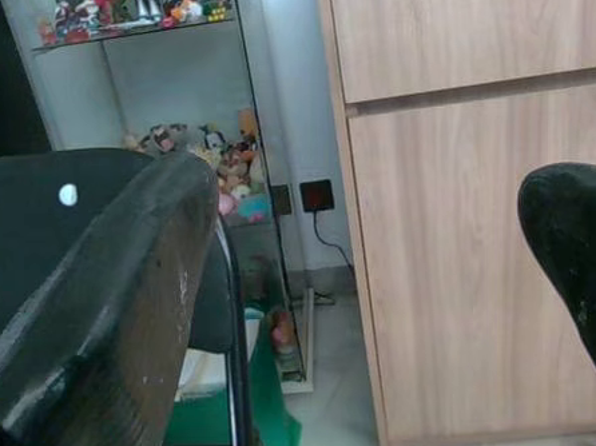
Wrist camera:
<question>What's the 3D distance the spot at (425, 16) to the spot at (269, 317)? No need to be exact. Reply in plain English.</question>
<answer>My estimate is 27 in.</answer>
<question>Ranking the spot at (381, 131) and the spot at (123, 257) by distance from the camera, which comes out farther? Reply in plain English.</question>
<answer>I'd go with the spot at (381, 131).</answer>
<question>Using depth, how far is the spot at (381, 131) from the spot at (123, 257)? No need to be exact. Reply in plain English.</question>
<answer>Somewhere around 26 in.</answer>
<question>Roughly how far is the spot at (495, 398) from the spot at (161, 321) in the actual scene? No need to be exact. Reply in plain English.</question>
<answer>Roughly 37 in in a straight line.</answer>
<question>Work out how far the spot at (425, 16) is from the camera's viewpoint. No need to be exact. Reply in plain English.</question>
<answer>Close to 25 in.</answer>
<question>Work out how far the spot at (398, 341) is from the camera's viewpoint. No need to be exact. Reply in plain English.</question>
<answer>Looks like 34 in.</answer>
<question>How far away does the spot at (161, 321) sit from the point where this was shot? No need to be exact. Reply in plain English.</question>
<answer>It's roughly 3 in from the lens.</answer>
